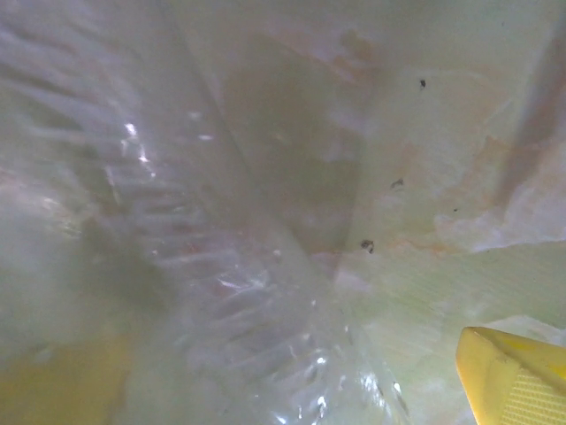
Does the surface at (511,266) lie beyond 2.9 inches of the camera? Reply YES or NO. YES
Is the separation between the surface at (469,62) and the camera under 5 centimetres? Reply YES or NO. NO
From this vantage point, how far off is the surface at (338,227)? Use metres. 0.089 metres
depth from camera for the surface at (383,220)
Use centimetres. 8.9 centimetres
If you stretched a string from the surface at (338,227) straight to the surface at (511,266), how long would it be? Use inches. 2.1 inches
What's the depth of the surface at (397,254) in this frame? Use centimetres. 9.3 centimetres
